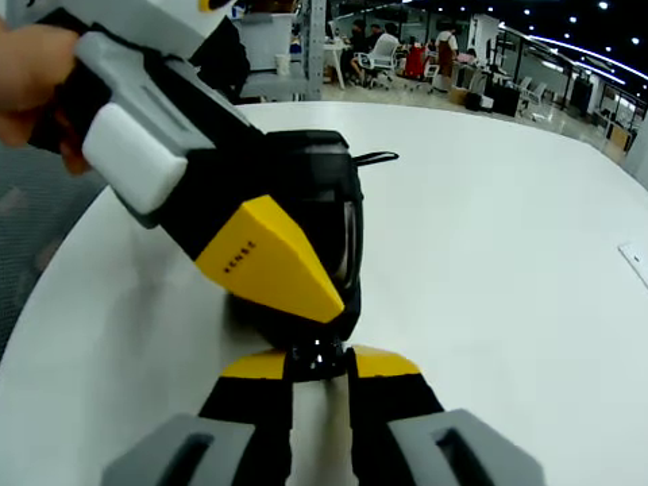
How far away does point x=178, y=61 sit from the point where this was shot in meters? No need to be exact.
About 0.11 metres

Estimate depth: point x=544, y=204. (Unit: meters) No need to be exact.
About 0.26 metres

Please compute the straight-line distance between point x=357, y=239 and point x=120, y=321. (Unit: meters) No need to be exact.
About 0.14 metres

How far off is the case seen at x=320, y=209 from point x=178, y=61 in meters? No need to be exact.
About 0.11 metres

Camera-to-point x=120, y=321 range in meters? No need to be exact.
About 0.13 metres

The case seen at x=320, y=209 further away than point x=423, y=95?
No

Could you estimate how far point x=357, y=239 is from the camera in meters? No need to be exact.
About 0.11 metres

